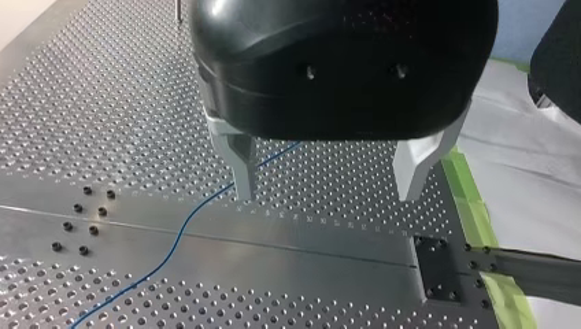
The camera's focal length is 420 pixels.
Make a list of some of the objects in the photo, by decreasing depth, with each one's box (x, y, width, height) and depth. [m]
- black metal bracket: [411, 236, 52, 68], 0.546 m
- green tape: [441, 148, 96, 181], 0.535 m

